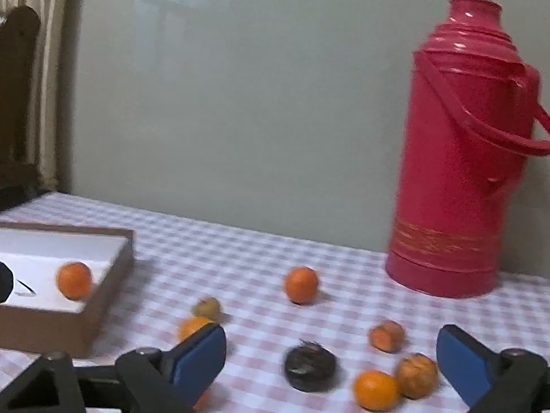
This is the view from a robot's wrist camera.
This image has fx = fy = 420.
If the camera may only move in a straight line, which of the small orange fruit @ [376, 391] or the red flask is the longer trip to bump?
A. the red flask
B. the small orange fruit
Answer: A
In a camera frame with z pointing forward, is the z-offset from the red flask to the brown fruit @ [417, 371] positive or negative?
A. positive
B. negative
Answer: B
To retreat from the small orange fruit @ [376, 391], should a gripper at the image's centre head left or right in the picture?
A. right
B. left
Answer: B
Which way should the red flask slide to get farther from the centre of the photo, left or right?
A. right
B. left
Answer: A
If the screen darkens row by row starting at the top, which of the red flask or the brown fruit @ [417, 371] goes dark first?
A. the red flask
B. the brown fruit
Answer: A
